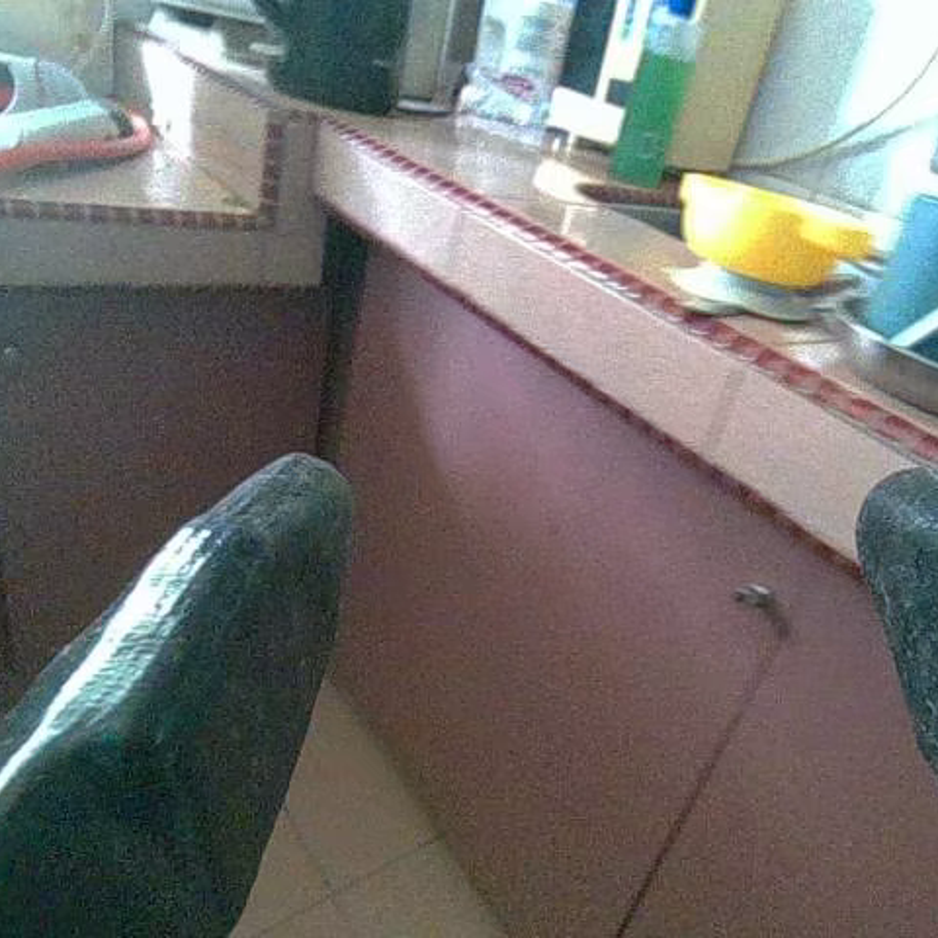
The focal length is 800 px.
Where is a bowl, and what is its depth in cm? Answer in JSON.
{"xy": [776, 239], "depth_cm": 47.2}
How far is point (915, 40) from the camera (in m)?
0.878
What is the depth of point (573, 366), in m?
0.548
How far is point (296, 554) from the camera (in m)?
0.080
